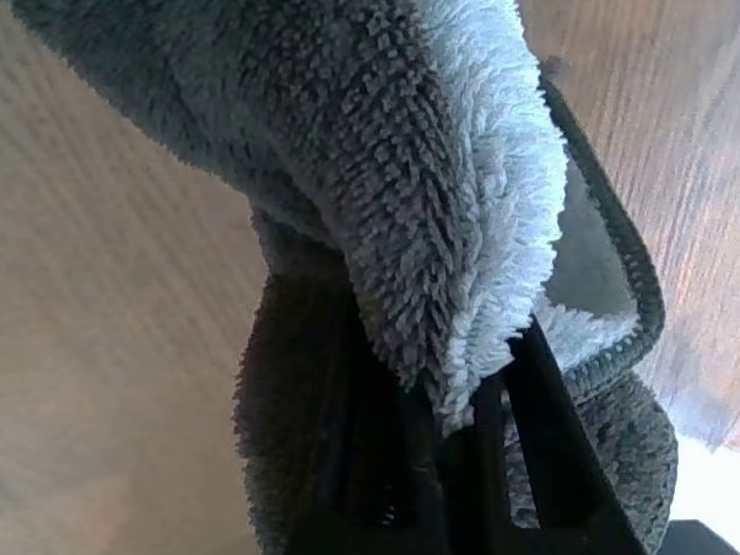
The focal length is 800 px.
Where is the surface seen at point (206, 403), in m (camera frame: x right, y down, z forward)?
(-0.073, 0.056, 0.351)

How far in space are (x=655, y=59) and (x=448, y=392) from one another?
1.034ft

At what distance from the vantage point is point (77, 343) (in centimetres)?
29.7

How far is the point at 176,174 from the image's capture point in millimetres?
280

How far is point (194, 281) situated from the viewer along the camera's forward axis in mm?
309

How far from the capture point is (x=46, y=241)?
267mm

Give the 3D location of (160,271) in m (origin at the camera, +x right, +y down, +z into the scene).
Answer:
(-0.079, -0.002, 0.299)

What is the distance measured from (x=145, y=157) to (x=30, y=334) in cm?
7.8

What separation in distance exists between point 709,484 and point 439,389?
74.0 centimetres

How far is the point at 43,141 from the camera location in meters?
0.248

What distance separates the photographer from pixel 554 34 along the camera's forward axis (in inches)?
12.91

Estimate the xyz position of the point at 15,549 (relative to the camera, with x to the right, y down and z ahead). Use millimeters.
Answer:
(-157, 120, 343)

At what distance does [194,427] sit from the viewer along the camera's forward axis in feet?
1.171

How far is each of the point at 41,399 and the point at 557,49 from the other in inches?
9.81

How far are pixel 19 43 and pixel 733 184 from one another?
385 mm

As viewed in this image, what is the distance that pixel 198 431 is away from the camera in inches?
14.13

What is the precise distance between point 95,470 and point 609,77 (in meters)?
0.283

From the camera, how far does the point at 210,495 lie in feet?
1.278
